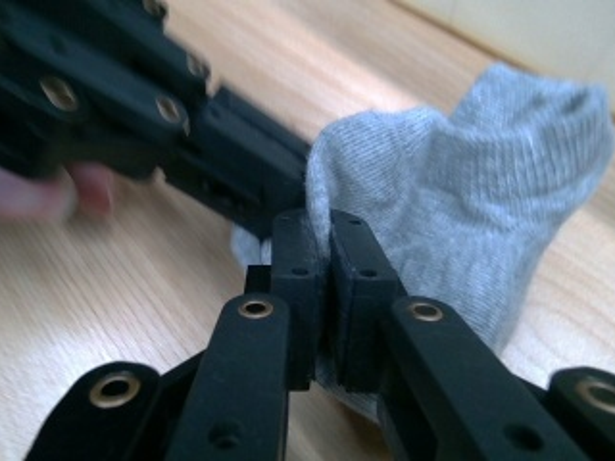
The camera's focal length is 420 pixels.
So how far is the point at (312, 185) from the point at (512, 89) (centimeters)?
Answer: Close to 5 centimeters.
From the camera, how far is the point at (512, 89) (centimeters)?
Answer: The point at (512, 89) sits about 9 centimeters away.
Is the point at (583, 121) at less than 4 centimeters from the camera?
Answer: No
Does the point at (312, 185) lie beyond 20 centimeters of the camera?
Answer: No
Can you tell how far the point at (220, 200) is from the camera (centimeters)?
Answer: About 9 centimeters.
